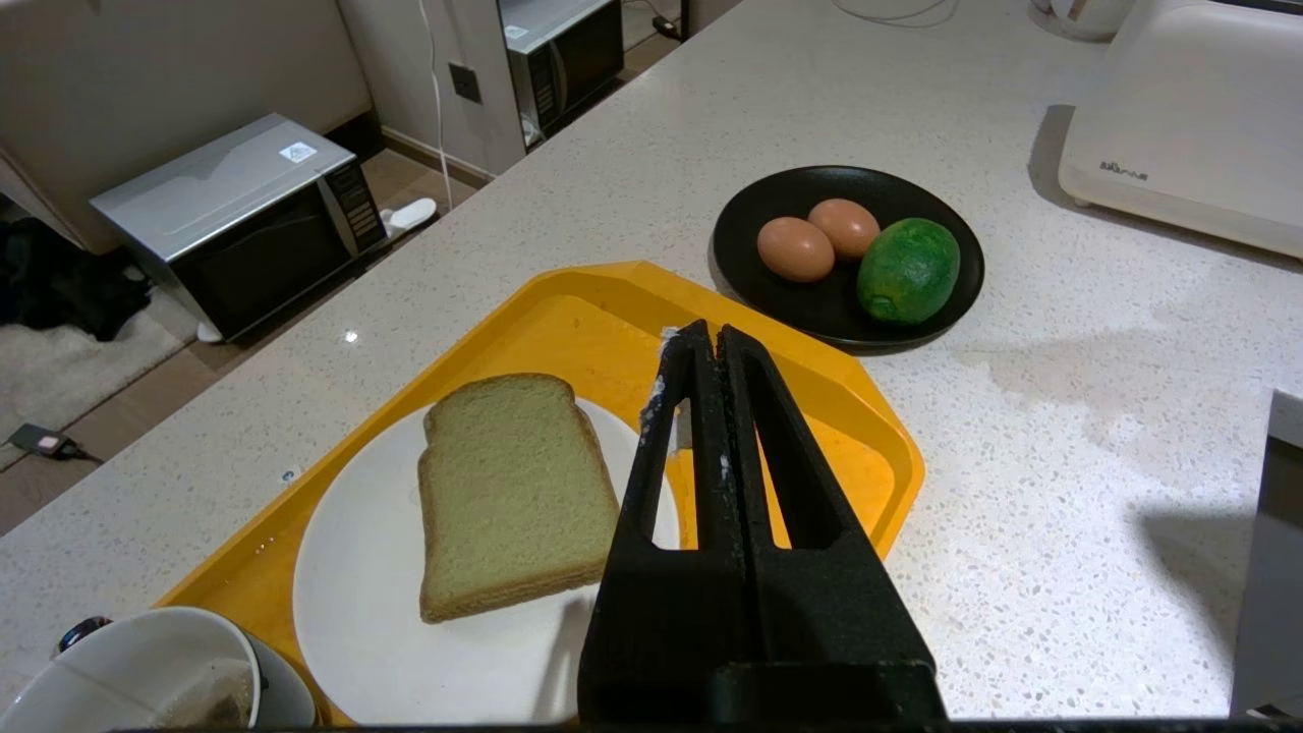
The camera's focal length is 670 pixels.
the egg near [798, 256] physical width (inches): 2.3
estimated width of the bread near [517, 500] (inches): 4.1
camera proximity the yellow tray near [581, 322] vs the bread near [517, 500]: bread
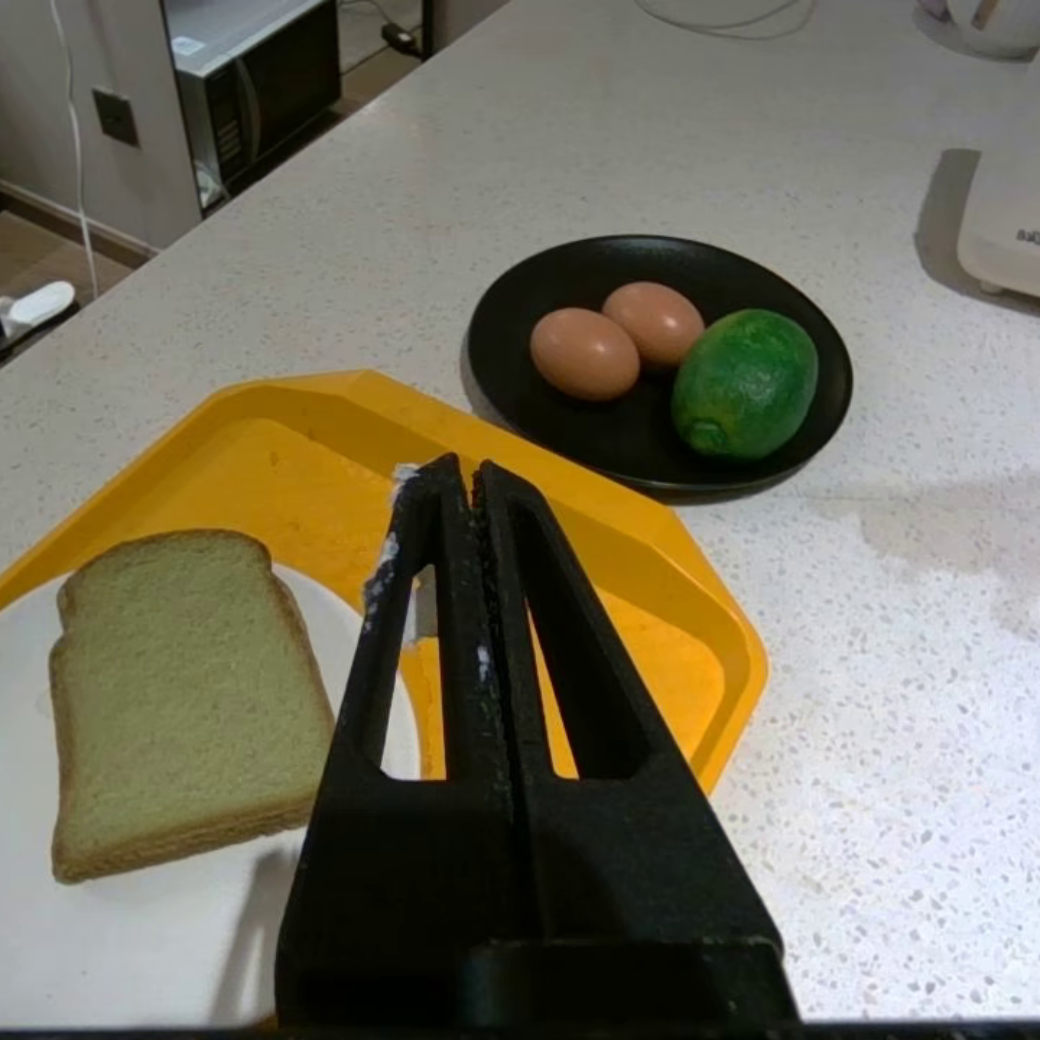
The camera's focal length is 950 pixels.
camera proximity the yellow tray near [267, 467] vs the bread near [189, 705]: bread
